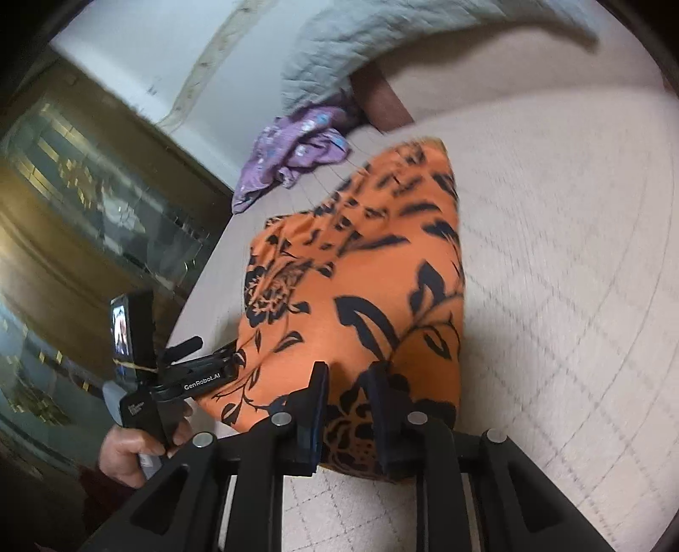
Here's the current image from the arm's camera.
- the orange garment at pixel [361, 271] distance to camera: 16.0 cm
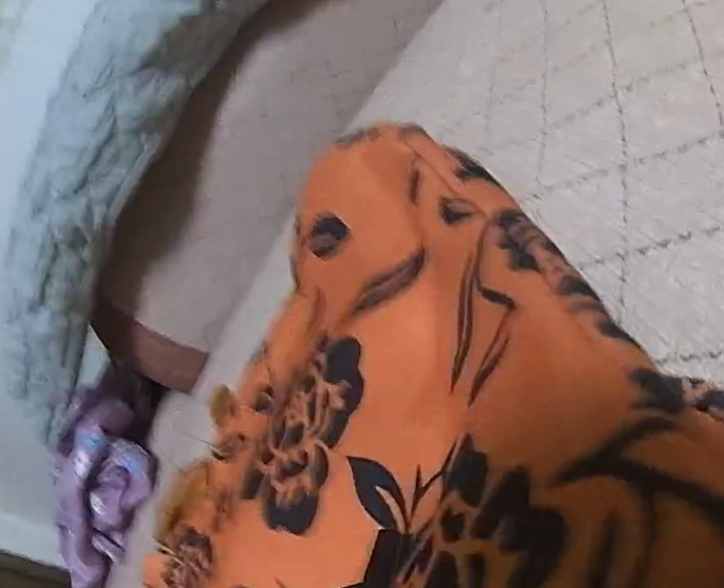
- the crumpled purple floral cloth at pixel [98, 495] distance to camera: 56.2 cm
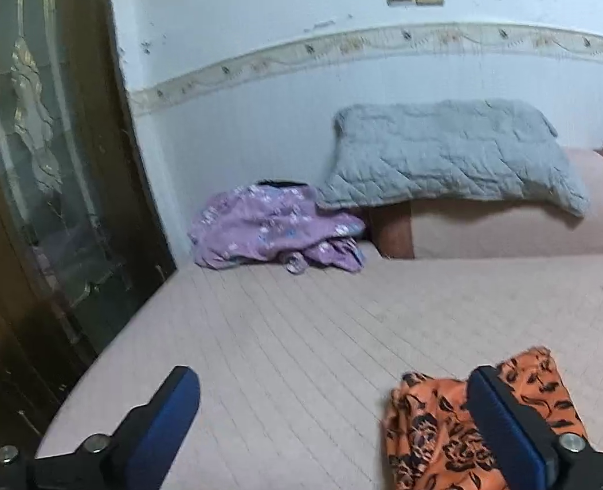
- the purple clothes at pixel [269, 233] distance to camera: 87.1 cm
